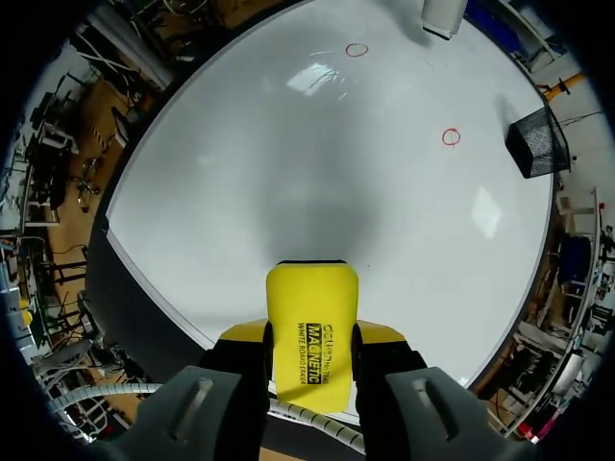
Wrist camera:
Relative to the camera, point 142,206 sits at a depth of 17 centimetres.
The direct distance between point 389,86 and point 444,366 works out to 34 centimetres.
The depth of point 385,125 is 17 centimetres.
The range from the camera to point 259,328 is 9 centimetres.
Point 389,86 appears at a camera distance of 17 centimetres.
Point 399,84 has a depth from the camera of 17 centimetres.
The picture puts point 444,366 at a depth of 17 centimetres.
